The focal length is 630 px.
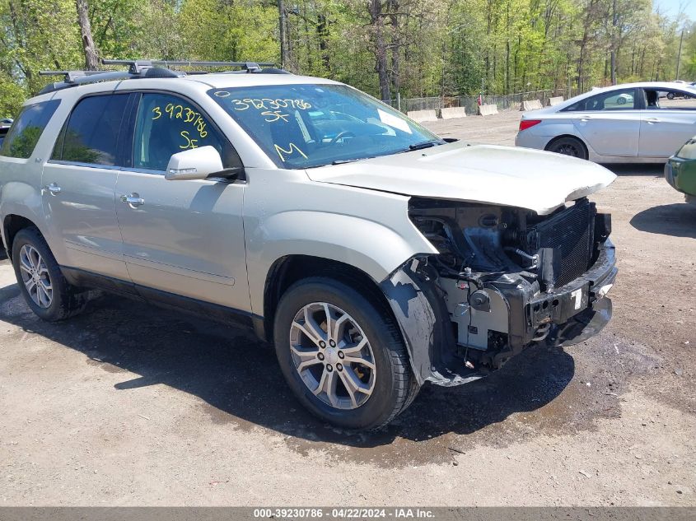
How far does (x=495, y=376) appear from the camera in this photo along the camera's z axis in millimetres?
4113

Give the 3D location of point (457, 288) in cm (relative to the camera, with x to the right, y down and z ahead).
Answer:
(56, 14, 323)

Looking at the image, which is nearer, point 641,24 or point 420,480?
point 420,480

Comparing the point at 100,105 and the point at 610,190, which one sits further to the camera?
the point at 610,190

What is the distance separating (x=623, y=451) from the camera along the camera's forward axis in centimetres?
324

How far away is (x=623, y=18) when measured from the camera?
62375mm

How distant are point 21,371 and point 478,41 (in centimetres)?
5898

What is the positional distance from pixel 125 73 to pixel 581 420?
435cm

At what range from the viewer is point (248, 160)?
371cm

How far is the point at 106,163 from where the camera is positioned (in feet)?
15.1

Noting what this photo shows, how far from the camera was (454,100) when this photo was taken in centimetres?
4694

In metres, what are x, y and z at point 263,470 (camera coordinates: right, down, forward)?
(-0.43, 1.08, 3.24)

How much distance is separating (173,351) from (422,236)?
8.66ft

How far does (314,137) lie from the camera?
4.01 m

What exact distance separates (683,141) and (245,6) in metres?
44.3

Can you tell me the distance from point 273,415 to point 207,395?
0.55 metres

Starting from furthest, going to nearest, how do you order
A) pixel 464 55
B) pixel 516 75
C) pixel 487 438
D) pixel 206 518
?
1. pixel 516 75
2. pixel 464 55
3. pixel 487 438
4. pixel 206 518

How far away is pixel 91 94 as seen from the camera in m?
4.90

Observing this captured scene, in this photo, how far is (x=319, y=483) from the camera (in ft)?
10.2

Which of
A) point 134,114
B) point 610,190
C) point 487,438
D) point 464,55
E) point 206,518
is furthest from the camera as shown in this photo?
point 464,55

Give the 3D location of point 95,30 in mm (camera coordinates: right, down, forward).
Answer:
(-14570, -13285, 36375)

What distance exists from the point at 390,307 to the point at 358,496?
36.5 inches

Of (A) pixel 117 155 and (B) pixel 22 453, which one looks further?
(A) pixel 117 155
